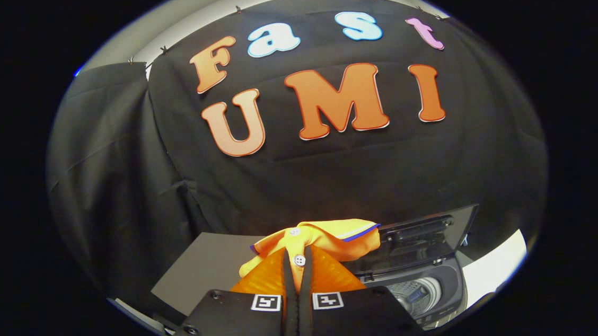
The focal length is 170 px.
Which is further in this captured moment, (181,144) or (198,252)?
(181,144)

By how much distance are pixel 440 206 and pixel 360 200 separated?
20.88 inches

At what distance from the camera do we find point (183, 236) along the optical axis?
0.782 metres

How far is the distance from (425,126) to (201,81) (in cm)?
108.6

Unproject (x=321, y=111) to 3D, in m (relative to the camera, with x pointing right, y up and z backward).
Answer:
(0.088, 0.256, -0.648)

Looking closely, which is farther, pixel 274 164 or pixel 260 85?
pixel 274 164

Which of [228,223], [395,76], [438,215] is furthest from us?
[228,223]

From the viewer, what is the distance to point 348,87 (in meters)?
0.591

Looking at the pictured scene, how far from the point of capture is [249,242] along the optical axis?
0.390 meters

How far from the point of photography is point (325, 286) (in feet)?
0.249

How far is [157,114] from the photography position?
30.45 inches

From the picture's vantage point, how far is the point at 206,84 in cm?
67.8

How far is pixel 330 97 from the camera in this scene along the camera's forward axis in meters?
0.620

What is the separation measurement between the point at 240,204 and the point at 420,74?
46.77 inches

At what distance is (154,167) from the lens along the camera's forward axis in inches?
29.30

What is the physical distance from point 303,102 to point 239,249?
0.621 metres

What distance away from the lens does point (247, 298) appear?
5.8cm

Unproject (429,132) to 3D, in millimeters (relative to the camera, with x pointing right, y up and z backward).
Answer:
(577, 191, -598)

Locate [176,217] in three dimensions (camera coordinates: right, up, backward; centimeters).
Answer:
(-71.0, -31.2, -78.1)

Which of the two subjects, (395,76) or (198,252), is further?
(395,76)

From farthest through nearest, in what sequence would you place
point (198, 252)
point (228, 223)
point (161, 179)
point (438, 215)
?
point (228, 223) > point (161, 179) > point (198, 252) > point (438, 215)

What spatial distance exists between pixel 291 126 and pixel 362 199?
499 millimetres

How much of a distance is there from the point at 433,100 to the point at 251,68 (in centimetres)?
81.3
